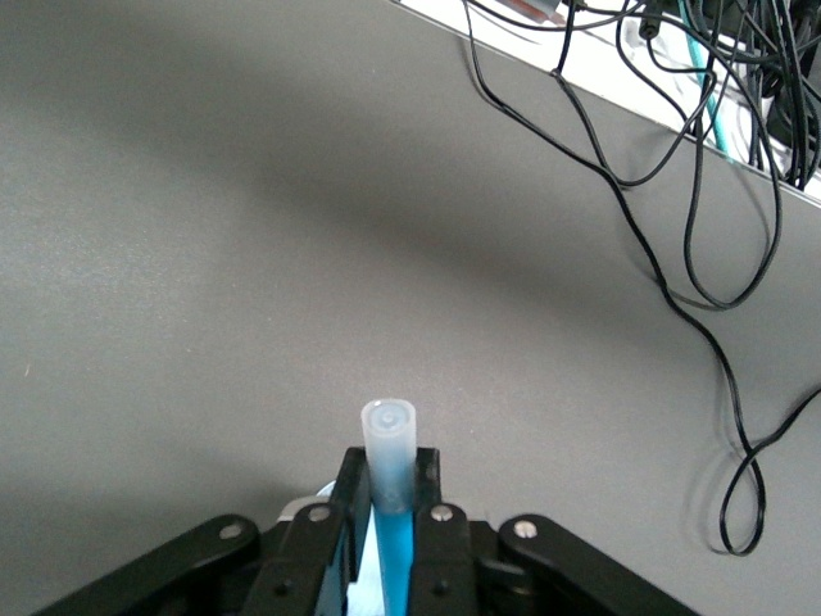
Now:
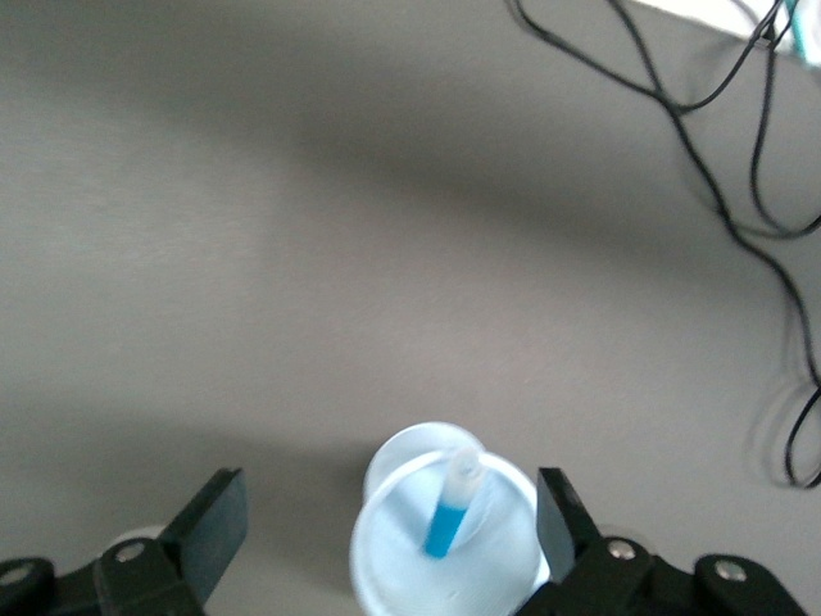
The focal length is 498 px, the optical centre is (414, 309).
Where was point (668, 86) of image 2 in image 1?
[612, 163]
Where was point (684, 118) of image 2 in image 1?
[625, 192]
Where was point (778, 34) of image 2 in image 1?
[704, 131]
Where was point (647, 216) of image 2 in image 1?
[591, 278]
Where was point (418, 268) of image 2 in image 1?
[369, 310]
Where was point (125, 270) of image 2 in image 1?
[54, 286]
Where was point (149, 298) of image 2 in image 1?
[77, 318]
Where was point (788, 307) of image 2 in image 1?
[719, 374]
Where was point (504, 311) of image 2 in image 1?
[453, 359]
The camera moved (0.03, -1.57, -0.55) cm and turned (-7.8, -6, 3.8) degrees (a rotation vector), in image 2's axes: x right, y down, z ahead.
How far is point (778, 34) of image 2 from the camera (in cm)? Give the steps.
In image 1: (704, 131)
Lens distortion: small
With the camera's turn undone = (704, 131) rotated by (7.8, 6, -3.8) degrees = (785, 9)
Disparity in y = 9 - 34 = -25 px
Pixels from centre = 9 - 309 = -300 px
Depth = (focal length * move down - pixels from centre * move ahead) / disparity = (498 * (-1.57) - (-300) * (-0.55)) / (-25) = (-781.86 - 165) / (-25) = -946.86 / (-25) = 37.9 cm
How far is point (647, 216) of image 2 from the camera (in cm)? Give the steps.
In image 1: (591, 278)
Lens distortion: small
With the camera's turn undone = (591, 278) rotated by (7.8, 6, -3.8) degrees = (652, 192)
Disparity in y = 192 - 216 = -24 px
Pixels from centre = 192 - 309 = -117 px
Depth = (focal length * move down - pixels from centre * move ahead) / disparity = (498 * (-1.57) - (-117) * (-0.55)) / (-24) = (-781.86 - 64.35) / (-24) = -846.21 / (-24) = 35.3 cm
